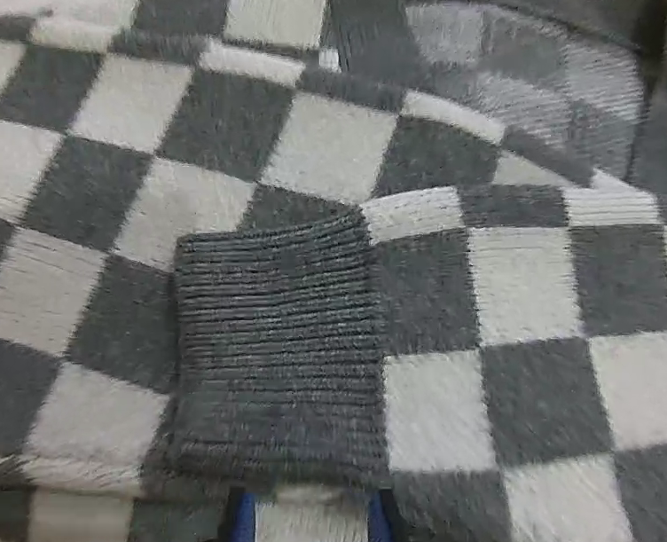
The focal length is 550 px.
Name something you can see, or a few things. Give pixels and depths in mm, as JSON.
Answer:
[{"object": "checkered sweater", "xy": [620, 365], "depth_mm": 212}]

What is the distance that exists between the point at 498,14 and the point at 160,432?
28.4 centimetres

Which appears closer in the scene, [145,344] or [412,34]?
[145,344]

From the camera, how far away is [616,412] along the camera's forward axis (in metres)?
0.205

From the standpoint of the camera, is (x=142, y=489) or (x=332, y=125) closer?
(x=142, y=489)

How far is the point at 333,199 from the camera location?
23.9 centimetres

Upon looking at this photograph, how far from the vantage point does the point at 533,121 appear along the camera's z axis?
0.265 m

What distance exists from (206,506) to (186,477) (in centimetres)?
1.4

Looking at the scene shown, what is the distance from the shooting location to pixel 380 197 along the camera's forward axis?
240 mm

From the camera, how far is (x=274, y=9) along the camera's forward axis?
0.266 m

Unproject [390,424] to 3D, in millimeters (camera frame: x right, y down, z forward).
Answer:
(22, 59, 204)

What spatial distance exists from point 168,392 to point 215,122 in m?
0.125

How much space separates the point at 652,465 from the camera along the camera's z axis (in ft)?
0.645

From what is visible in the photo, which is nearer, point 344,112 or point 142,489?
point 142,489

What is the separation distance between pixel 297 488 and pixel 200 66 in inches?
7.97

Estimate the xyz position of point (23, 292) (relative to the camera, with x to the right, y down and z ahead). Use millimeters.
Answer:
(-137, 5, 215)

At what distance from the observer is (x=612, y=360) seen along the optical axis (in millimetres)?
213

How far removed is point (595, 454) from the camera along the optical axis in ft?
0.647
